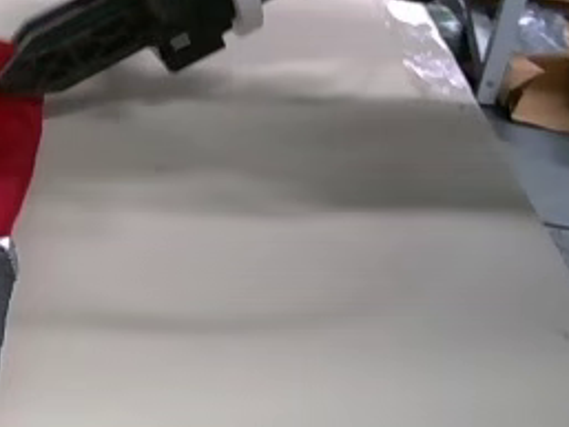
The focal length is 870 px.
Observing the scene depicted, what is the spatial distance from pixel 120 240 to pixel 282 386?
83mm

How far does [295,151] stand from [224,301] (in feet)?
0.297

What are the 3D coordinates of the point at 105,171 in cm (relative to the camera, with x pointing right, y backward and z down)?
(-7.1, -34.1, -1.7)

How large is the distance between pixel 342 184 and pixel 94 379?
0.135 metres

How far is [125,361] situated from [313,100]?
6.61 inches

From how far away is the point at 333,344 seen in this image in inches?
11.63

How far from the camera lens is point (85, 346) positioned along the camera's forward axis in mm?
279

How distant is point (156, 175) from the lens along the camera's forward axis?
0.345 meters

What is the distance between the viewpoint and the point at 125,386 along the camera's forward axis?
270mm

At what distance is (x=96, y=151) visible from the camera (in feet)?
1.145

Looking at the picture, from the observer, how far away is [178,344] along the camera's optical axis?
0.286 meters

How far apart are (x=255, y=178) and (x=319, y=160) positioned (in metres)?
0.031

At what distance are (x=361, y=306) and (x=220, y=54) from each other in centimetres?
16.2

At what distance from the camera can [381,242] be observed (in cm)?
33.5

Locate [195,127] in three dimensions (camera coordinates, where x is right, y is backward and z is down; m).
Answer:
(-0.038, -0.371, -0.037)

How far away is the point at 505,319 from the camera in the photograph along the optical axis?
12.36 inches

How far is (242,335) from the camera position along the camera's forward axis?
0.292m

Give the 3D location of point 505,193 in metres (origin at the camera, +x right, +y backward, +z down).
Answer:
(0.091, -0.365, -0.008)
